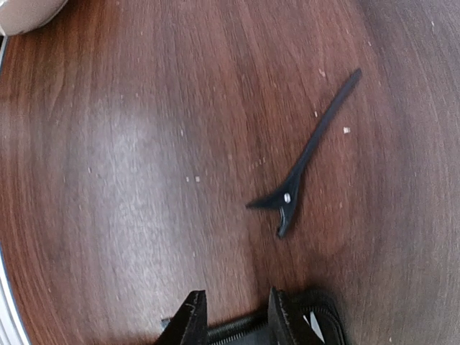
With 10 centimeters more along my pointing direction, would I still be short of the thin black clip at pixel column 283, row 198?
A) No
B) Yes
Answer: A
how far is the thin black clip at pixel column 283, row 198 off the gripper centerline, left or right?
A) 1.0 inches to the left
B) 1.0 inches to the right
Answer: B
